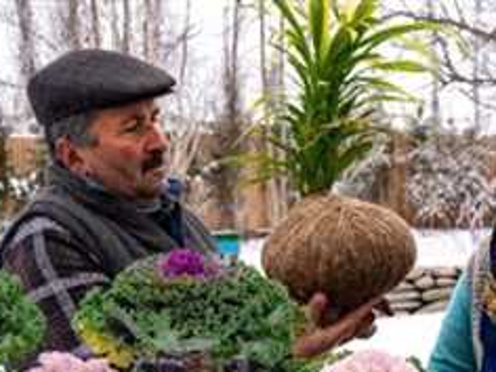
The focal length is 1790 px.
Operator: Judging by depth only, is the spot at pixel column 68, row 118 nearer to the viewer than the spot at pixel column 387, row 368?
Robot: Nope.
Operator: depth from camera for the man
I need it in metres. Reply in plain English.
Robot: From the viewpoint of this photo, the man is 2.91 meters away.
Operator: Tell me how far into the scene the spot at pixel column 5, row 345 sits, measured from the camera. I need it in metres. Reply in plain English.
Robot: In this image, the depth of the spot at pixel column 5, row 345 is roughly 2.23 meters.
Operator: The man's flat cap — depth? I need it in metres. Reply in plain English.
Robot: The man's flat cap lies at roughly 2.82 meters from the camera.
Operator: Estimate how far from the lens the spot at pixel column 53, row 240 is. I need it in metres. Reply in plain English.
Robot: The spot at pixel column 53, row 240 appears at a camera distance of 2.79 meters.
